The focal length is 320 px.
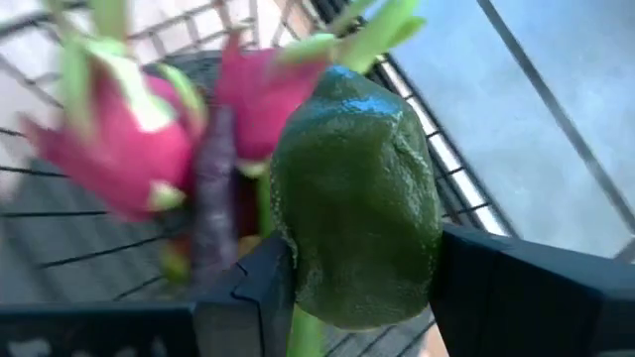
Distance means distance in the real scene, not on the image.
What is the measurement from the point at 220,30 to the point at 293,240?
0.30 m

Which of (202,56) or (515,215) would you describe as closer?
(202,56)

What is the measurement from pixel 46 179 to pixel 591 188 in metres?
1.92

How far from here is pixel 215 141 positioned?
19.3 cm

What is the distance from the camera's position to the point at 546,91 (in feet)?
5.03

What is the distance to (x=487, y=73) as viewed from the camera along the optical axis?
57.73 inches

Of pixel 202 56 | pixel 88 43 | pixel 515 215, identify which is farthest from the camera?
pixel 515 215

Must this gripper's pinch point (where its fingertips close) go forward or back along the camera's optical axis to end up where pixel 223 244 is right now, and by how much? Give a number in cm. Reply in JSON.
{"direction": "forward", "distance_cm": 8.1}

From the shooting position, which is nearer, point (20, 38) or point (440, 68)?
point (20, 38)

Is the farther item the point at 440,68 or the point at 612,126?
the point at 612,126

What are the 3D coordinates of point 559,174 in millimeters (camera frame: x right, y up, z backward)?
(1074, 27, -1455)

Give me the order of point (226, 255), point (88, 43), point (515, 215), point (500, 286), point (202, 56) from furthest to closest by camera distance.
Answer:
point (515, 215) → point (202, 56) → point (226, 255) → point (88, 43) → point (500, 286)

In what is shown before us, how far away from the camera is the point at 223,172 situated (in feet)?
0.63

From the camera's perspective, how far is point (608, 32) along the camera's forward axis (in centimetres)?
171.9

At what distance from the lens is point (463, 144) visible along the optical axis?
135.5 centimetres

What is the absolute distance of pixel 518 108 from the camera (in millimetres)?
1470

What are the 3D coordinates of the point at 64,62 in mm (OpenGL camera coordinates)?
(-117, 53, -144)

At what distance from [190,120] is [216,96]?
0.03 meters

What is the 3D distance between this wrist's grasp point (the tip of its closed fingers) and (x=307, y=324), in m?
0.11

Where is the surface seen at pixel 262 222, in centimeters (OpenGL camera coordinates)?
(-4.0, -2.8, -21.1)

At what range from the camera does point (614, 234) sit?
1.47 m

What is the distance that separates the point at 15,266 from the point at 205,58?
22.9 cm

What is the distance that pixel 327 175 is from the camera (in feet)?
0.24

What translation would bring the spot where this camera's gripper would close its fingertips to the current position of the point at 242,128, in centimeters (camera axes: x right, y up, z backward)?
(-6.2, 5.1, -9.4)

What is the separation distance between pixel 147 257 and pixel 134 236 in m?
0.02

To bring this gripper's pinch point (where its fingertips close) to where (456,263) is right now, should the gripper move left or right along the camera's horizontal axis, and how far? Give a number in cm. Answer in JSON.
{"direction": "right", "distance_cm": 2.2}

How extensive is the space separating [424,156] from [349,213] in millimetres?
22
